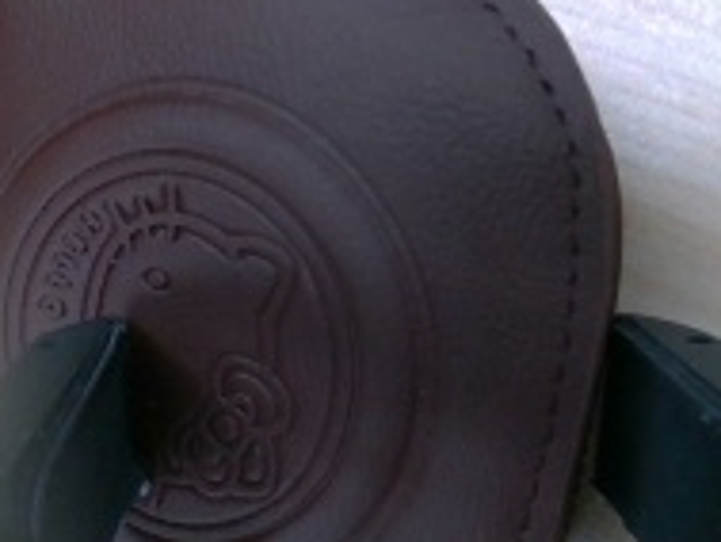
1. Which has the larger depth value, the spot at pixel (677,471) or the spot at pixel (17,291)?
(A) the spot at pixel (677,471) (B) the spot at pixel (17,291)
B
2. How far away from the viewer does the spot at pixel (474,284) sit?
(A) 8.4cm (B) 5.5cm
A
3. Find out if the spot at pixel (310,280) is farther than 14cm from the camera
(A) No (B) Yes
A
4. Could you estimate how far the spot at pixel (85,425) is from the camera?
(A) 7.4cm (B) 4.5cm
A
